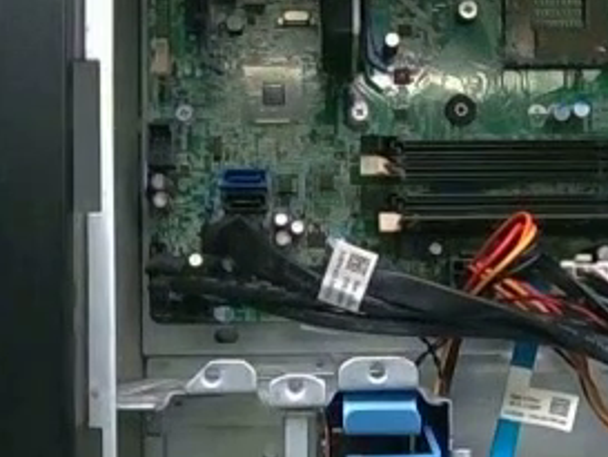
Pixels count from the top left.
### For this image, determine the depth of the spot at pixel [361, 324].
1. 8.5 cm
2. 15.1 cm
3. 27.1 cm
3

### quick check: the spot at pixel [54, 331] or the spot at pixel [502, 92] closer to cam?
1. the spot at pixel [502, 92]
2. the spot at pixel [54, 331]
2

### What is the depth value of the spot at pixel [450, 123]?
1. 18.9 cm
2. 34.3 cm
2

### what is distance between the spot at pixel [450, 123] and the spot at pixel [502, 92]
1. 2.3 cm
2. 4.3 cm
1

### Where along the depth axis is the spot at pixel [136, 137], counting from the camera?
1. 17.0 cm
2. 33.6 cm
2

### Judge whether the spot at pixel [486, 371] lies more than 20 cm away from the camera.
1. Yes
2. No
1

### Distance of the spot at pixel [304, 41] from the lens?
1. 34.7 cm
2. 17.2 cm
1

